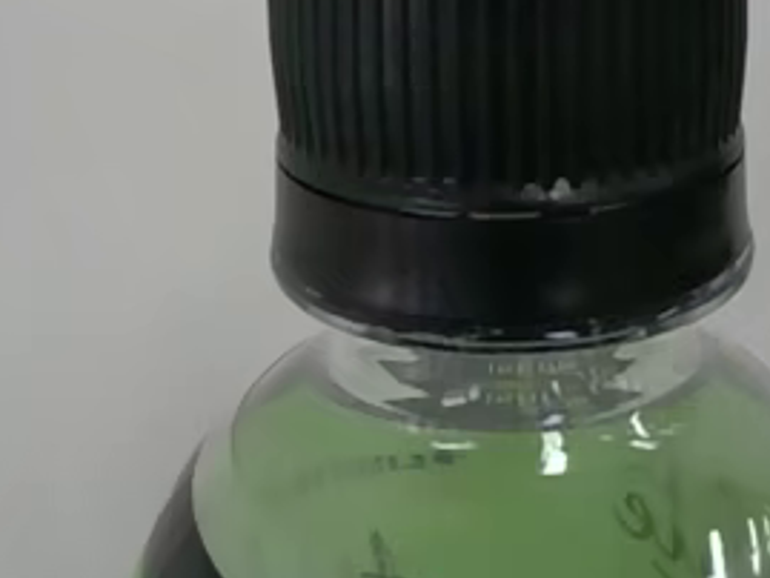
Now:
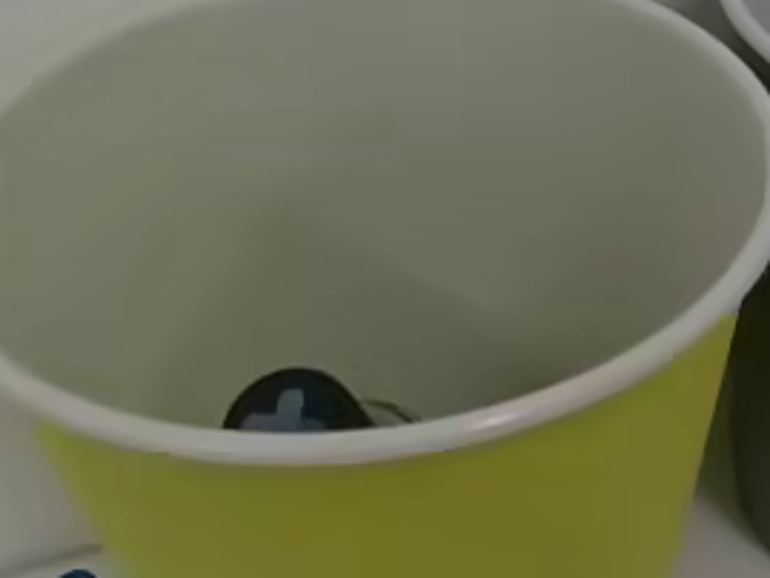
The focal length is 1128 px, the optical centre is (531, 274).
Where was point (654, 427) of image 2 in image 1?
out of view
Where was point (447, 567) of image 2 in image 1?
out of view
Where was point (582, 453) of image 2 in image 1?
out of view
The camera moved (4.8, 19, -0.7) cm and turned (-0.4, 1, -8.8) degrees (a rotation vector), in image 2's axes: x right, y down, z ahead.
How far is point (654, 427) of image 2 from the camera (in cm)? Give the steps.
Match in image 1: out of view, so can't triangulate
Estimated depth ~ 24.5 cm
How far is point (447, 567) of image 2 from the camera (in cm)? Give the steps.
Match in image 1: out of view, so can't triangulate
Estimated depth ~ 24.5 cm
